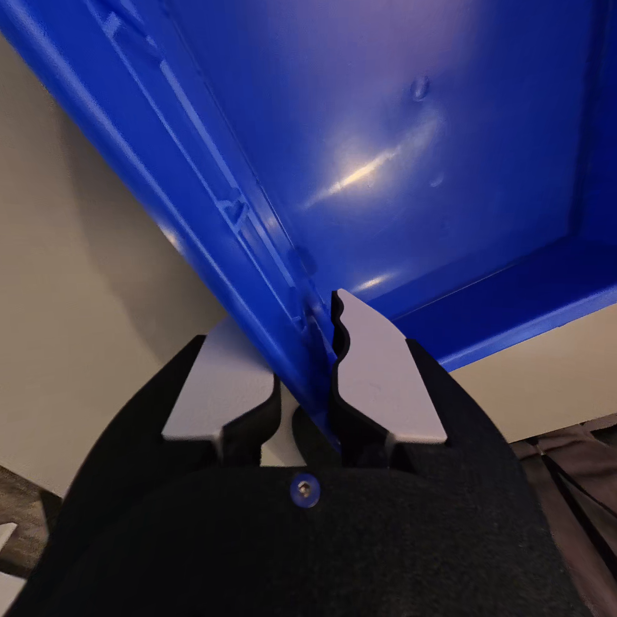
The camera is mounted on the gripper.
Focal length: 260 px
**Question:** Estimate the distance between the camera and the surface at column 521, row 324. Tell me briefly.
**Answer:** About 6.3 inches.

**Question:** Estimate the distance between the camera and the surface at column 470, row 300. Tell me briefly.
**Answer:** About 7.4 inches.

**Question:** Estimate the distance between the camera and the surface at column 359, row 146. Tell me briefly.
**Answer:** About 5.5 inches.

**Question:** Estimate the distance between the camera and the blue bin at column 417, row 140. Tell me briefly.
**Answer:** About 5.6 inches.

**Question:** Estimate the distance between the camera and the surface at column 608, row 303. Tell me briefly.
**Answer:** About 6.2 inches.

